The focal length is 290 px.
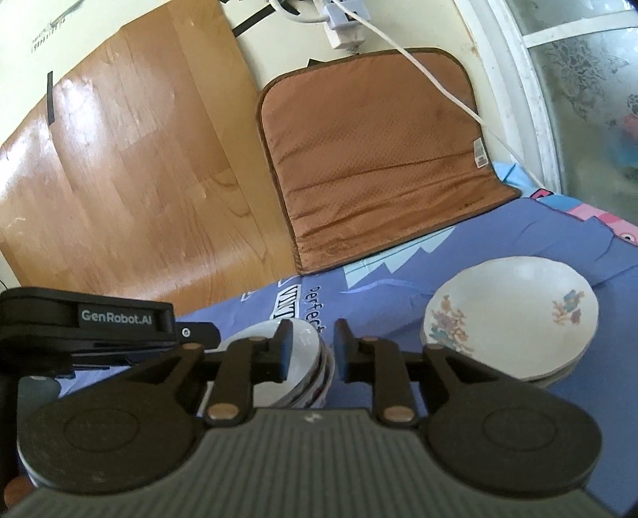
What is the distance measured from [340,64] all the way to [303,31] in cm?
9.3

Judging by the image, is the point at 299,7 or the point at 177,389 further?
the point at 299,7

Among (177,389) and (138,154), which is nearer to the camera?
(177,389)

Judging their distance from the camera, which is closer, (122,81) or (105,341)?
(105,341)

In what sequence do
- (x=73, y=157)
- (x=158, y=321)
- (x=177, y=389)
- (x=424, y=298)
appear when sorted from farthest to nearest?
(x=73, y=157) → (x=424, y=298) → (x=158, y=321) → (x=177, y=389)

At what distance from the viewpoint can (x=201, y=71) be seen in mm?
398

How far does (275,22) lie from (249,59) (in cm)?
8.4

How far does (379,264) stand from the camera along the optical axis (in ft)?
1.190

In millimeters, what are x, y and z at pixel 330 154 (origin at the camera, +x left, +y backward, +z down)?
(-33, -447, -158)

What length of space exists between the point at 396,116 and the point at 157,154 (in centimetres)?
40.9

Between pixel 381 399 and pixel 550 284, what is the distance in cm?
17.4

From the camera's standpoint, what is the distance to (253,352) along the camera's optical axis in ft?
0.292

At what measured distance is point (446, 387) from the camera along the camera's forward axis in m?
0.061

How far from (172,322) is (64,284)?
65.0cm

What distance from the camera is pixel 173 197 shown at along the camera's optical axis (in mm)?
476

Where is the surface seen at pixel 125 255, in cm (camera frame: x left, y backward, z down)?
(36.5, -50.5, 0.1)

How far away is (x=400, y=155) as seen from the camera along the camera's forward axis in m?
0.450

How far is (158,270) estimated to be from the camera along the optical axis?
0.517 m

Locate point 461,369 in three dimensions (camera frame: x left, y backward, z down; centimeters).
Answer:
(-4.4, -7.3, 3.3)

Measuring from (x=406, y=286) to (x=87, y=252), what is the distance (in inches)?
23.85

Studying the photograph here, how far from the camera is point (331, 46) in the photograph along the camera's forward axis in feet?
1.311

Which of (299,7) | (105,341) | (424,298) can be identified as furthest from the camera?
(299,7)

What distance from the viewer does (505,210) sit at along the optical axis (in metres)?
0.335
